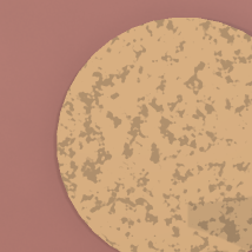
What's the camera depth reading for the coaster near <184, 143>?

19.4 cm

What depth does the camera see the surface at <167, 214> at?

19.8 cm

distance the coaster near <184, 143> and the surface at <167, 214>

2.7 cm

In three-dimensional space, how far apart are the surface at <58, 168> and the surface at <131, 145>?

2.9 cm

Find the distance between the surface at <74, 76> and the camera.

19.9 cm

